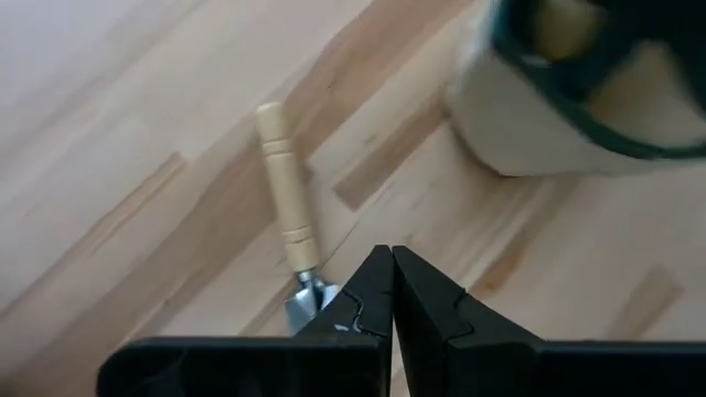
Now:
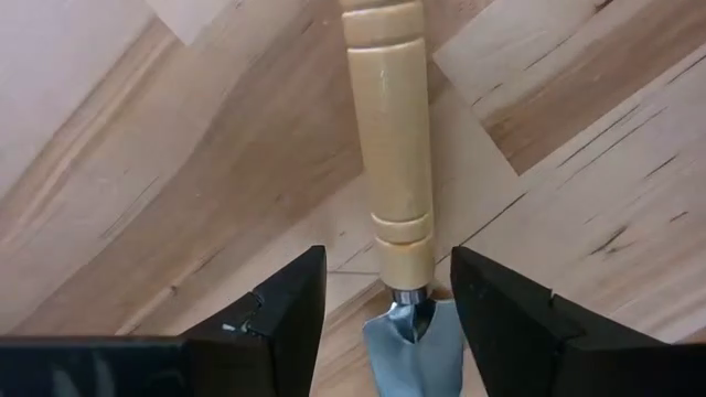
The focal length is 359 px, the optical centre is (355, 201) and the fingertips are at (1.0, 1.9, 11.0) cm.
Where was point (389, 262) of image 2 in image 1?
[293, 255]
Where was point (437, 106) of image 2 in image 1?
[307, 186]
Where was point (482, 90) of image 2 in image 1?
[329, 174]
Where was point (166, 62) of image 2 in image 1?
[176, 175]
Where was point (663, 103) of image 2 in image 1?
[407, 174]
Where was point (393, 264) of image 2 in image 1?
[295, 255]
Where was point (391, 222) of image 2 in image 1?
[290, 231]
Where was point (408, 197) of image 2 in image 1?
[298, 217]
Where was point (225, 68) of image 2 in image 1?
[206, 175]
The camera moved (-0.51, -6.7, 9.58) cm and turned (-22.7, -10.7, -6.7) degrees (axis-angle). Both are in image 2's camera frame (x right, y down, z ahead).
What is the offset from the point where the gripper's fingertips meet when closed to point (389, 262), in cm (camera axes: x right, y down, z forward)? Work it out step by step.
In image 1: (293, 255)
Lens distortion: small
With the camera's turn undone = (293, 255) rotated by (22.7, 10.7, 6.7) degrees = (363, 107)
Parallax in y = 107 - 262 = -155 px
Pixels from centre = 107 - 201 = -94 px
Depth = (focal length · move down - pixels from centre · move ahead) / parallax = (359 · (-6.7) - (-94) · 9.58) / (-155) = (-2405.3 - (-900.52)) / (-155) = -1504.78 / (-155) = 9.7 cm
Right of the camera = (x - centre x) · depth / focal length = (389 - 355) · 9.7 / 359 = 0.9 cm
Down from the camera = (y - centre y) · depth / focal length = (262 - 201) · 9.7 / 359 = 1.6 cm
Offset = (right, down, depth) - fingertips = (0.9, 1.6, 9.7) - (1.0, 1.9, 11.0) = (-0.1, -0.3, -1.3) cm
Between the fingers? yes
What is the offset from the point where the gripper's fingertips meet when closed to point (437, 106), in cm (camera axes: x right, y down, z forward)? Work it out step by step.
In image 1: (307, 186)
Lens distortion: small
With the camera's turn undone = (307, 186) rotated by (22.7, 10.7, 6.7) degrees = (385, 31)
Parallax in y = 31 - 106 = -75 px
Pixels from centre = 31 - 201 = -170 px
Depth = (focal length · move down - pixels from centre · move ahead) / parallax = (359 · (-6.7) - (-170) · 9.58) / (-75) = (-2405.3 - (-1628.6)) / (-75) = -776.7 / (-75) = 10.4 cm
Right of the camera = (x - centre x) · depth / focal length = (437 - 355) · 10.4 / 359 = 2.4 cm
Down from the camera = (y - centre y) · depth / focal length = (106 - 201) · 10.4 / 359 = -2.8 cm
Offset = (right, down, depth) - fingertips = (2.4, -2.8, 10.4) - (1.0, 1.9, 11.0) = (1.4, -4.7, -0.6) cm
Between the fingers? no
